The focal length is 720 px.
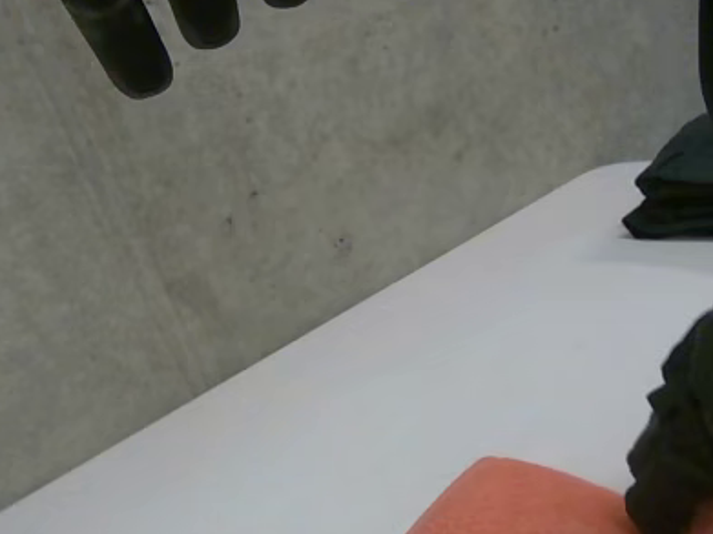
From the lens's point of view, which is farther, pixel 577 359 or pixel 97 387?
pixel 97 387

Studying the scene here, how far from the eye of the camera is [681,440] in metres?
0.248

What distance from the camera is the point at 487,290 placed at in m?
0.731

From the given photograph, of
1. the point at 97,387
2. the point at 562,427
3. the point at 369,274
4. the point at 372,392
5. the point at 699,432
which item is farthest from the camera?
the point at 369,274

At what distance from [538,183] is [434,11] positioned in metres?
0.276

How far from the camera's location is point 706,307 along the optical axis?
52.5cm

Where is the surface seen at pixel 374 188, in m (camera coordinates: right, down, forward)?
(0.023, -0.094, 0.858)

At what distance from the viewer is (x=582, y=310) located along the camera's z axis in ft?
1.966

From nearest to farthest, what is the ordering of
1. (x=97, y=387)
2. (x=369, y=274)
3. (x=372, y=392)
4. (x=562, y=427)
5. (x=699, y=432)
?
(x=699, y=432), (x=562, y=427), (x=372, y=392), (x=97, y=387), (x=369, y=274)

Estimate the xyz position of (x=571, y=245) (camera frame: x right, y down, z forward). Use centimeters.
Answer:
(23.3, -2.4, 75.7)

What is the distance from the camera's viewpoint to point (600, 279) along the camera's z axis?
0.645 m

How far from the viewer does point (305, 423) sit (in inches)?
23.65

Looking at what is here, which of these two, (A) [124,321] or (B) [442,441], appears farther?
(A) [124,321]

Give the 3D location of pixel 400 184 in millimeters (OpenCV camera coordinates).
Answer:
(55, -100, 875)

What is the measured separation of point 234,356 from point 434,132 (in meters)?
0.368

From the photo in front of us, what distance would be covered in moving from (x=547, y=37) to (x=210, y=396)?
2.163 ft

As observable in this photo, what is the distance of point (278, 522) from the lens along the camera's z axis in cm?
48.1

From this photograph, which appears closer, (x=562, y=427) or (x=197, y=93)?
(x=562, y=427)

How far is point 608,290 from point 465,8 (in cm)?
46.5

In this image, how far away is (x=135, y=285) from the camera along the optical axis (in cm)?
73.0

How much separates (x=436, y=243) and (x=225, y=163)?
289mm

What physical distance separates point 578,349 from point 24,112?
0.528m

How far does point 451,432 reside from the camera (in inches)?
19.65
